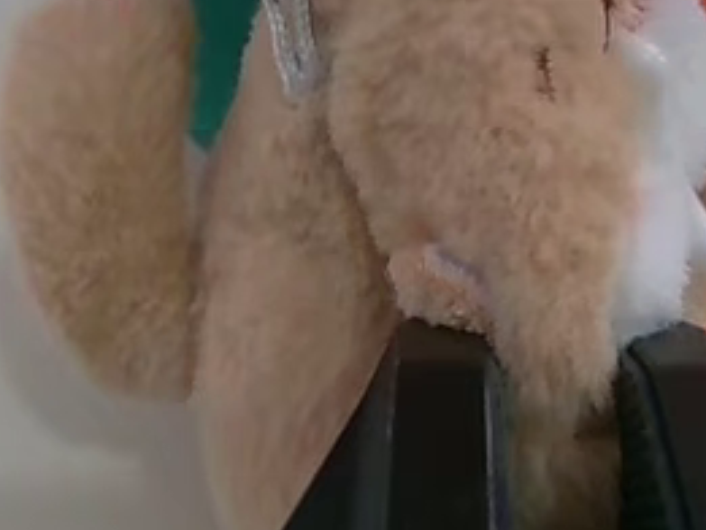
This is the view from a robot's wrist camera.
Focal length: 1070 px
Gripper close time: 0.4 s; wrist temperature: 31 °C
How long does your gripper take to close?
Your gripper takes 0.4 s to close.
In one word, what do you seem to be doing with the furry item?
Grasping
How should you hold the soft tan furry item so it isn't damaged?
Gently, without pulling the fabric
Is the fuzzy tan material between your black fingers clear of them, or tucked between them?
Tucked between them
What distance separates the plush toy at pixel column 490, row 150 from the surface at column 645, row 258 (cm)? Number only.
1.5
